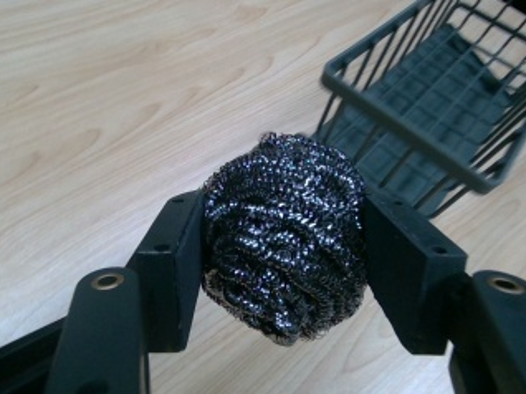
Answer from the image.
Which sits closer to the camera, the basket or the steel wool scourer, in this frame? steel wool scourer
Set the gripper width for the steel wool scourer: how wide is it in cm? 4
The steel wool scourer, length end to end in cm? 6
